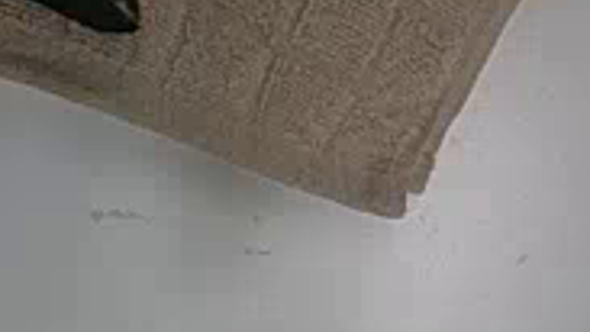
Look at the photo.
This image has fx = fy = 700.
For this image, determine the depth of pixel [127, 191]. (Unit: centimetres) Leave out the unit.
23.2

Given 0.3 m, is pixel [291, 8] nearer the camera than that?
Yes.

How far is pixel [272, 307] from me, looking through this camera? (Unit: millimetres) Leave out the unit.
263

